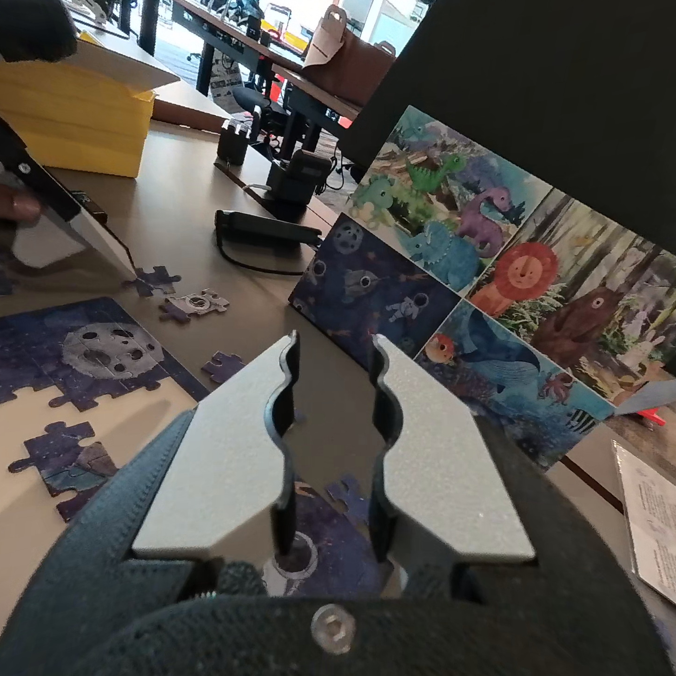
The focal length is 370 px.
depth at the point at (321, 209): 0.719 metres
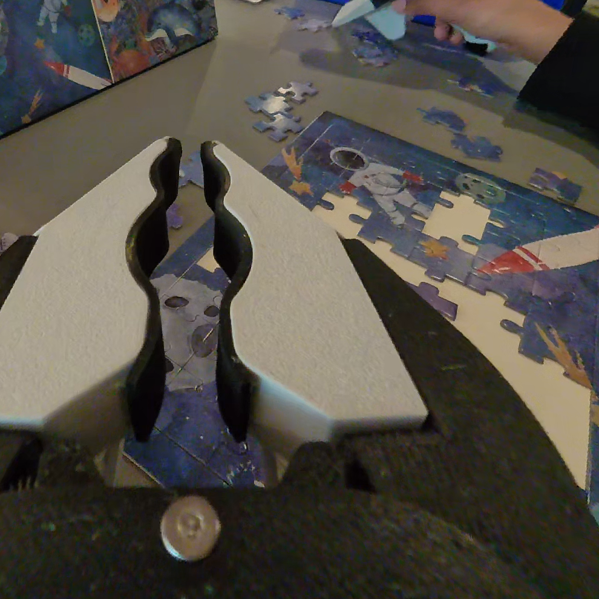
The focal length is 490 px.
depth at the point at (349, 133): 0.375 metres
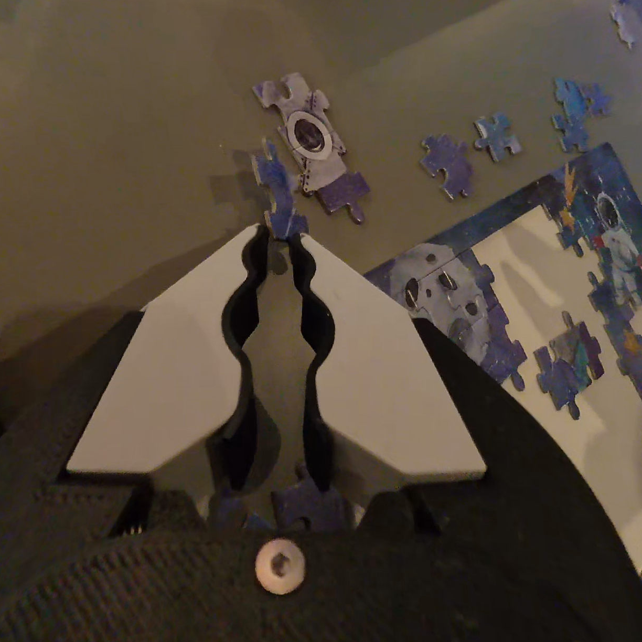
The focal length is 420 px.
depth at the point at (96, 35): 0.132 metres
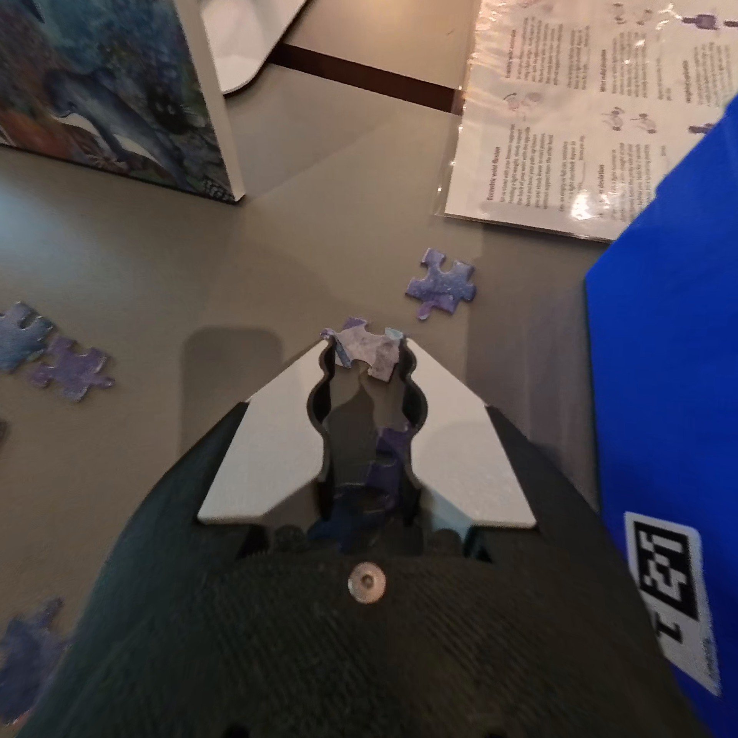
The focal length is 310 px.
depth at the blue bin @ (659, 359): 0.106 metres
